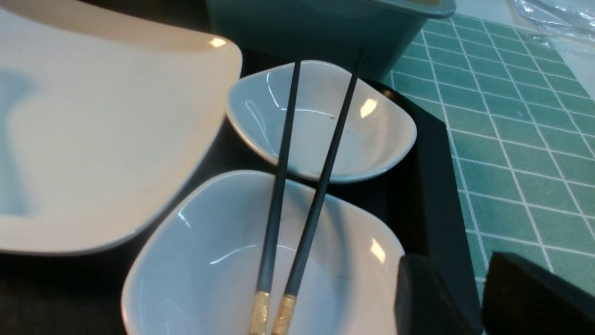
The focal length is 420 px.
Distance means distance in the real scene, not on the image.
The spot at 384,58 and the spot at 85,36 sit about 9.9 in from each other.
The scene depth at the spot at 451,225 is 9.9 in.
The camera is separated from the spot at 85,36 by 13.6 in.
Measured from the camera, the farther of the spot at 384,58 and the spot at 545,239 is the spot at 384,58.
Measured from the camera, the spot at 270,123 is 12.6 in away.
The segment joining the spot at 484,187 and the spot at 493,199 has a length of 0.5 in.
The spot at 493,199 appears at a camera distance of 12.7 in.
